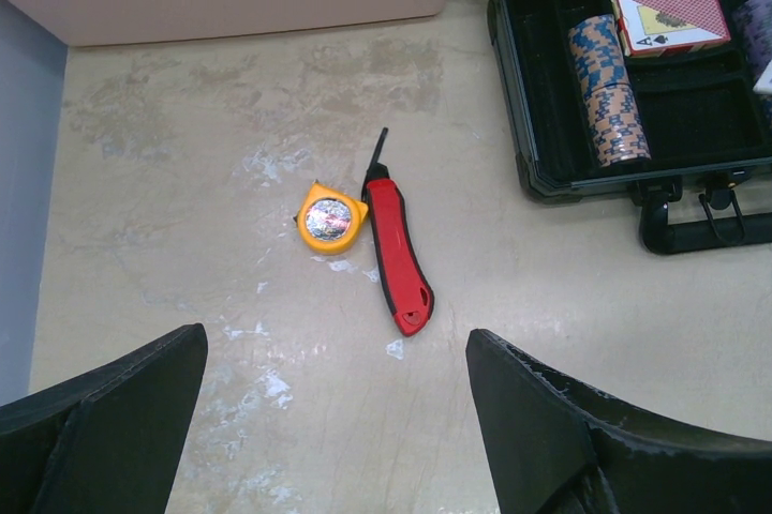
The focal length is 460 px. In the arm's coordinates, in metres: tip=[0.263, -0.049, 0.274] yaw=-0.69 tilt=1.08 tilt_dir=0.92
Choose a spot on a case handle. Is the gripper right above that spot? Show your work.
Case handle: pixel (758, 229)
Spot straight below the gripper: (372, 359)
Offset right in the picture ≈ 0.328 m
Offset up in the picture ≈ 0.107 m
Picture right, in the arm's axes = (cos(yaw), sin(yaw)) = (cos(-0.69), sin(-0.69)) = (0.771, -0.637)
Picture up, in the arm's axes = (-sin(yaw), cos(yaw)) = (0.637, 0.771)
Move = offset right * picture right + offset up * picture up = 0.328 * (0.771, -0.637) + 0.107 * (0.637, 0.771) = (0.321, -0.126) m
Goal = tip + move = (0.263, -0.049) + (0.321, -0.126) = (0.584, -0.175) m
Length of the move = sqrt(0.321^2 + (-0.126)^2) = 0.345 m
Lined up (within 0.02 m)? 0.345 >= 0.02, so no
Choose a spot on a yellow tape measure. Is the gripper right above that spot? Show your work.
Yellow tape measure: pixel (331, 213)
Spot straight below the gripper: (372, 359)
Offset right in the picture ≈ -0.035 m
Offset up in the picture ≈ 0.127 m
Picture right, in the arm's axes = (cos(yaw), sin(yaw)) = (cos(-0.69), sin(-0.69)) = (0.771, -0.637)
Picture up, in the arm's axes = (-sin(yaw), cos(yaw)) = (0.637, 0.771)
Move = offset right * picture right + offset up * picture up = -0.035 * (0.771, -0.637) + 0.127 * (0.637, 0.771) = (0.054, 0.120) m
Goal = tip + move = (0.263, -0.049) + (0.054, 0.120) = (0.317, 0.071) m
Length of the move = sqrt(0.054^2 + 0.120^2) = 0.132 m
Lined up (within 0.02 m)? 0.132 >= 0.02, so no
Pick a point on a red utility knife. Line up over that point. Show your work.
Red utility knife: pixel (407, 293)
Spot straight below the gripper: (372, 359)
Offset right in the picture ≈ 0.031 m
Offset up in the picture ≈ 0.055 m
Picture right, in the arm's axes = (cos(yaw), sin(yaw)) = (cos(-0.69), sin(-0.69)) = (0.771, -0.637)
Picture up, in the arm's axes = (-sin(yaw), cos(yaw)) = (0.637, 0.771)
Move = offset right * picture right + offset up * picture up = 0.031 * (0.771, -0.637) + 0.055 * (0.637, 0.771) = (0.059, 0.023) m
Goal = tip + move = (0.263, -0.049) + (0.059, 0.023) = (0.322, -0.026) m
Length of the move = sqrt(0.059^2 + 0.023^2) = 0.063 m
Lined up before moving (within 0.02 m)? 0.063 >= 0.02, so no
